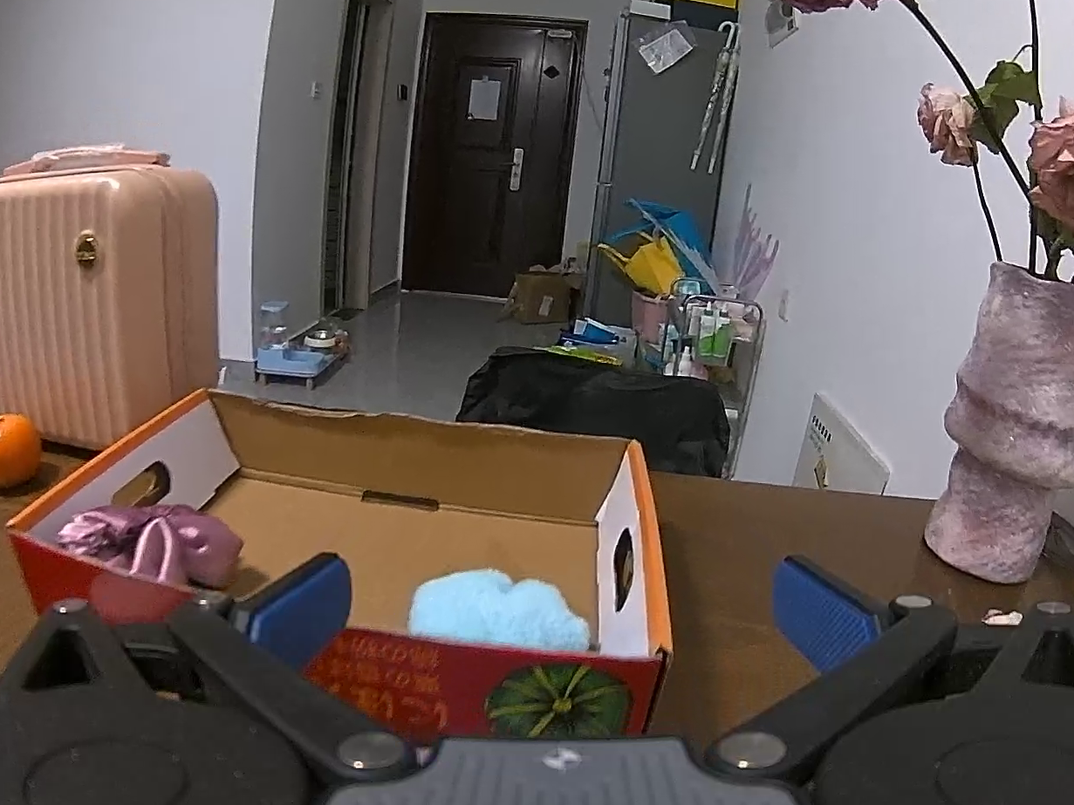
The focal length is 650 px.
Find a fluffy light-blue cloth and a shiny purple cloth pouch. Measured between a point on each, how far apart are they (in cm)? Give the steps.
Fluffy light-blue cloth: at (497, 610), depth ≈ 30.4 cm
Shiny purple cloth pouch: at (153, 541), depth ≈ 27.0 cm
Gap in the image plane ≈ 17.4 cm
Depth gap = 30.4 - 27.0 = 3.4 cm
Distance = √(gap in the image plane² + depth gap²) = √(17.4² + 3.4²) = 17.7 cm
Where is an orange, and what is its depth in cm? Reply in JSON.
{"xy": [6, 449], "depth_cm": 35.9}
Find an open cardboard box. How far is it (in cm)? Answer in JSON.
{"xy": [423, 440], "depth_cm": 44.3}
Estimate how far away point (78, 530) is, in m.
0.246
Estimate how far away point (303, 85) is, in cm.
260.2
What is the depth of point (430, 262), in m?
4.653
